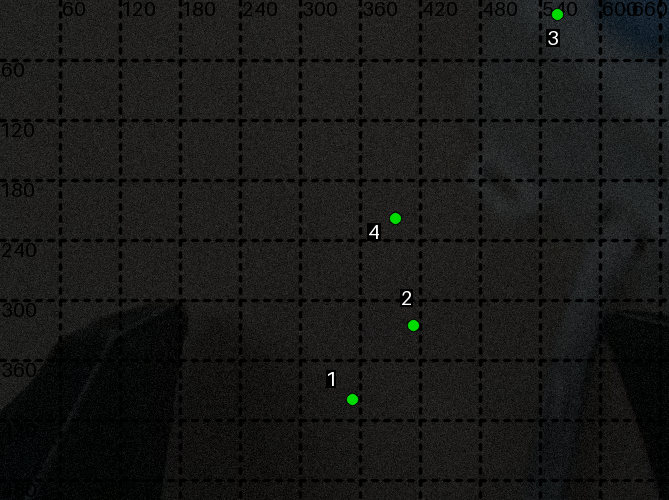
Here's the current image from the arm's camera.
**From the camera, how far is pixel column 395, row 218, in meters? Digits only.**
0.124

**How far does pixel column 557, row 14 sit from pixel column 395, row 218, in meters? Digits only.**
0.043

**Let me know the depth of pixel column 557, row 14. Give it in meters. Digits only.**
0.111

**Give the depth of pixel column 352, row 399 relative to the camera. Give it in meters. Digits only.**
0.108

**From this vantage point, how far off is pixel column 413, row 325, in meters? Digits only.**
0.115

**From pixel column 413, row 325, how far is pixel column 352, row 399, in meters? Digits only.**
0.016

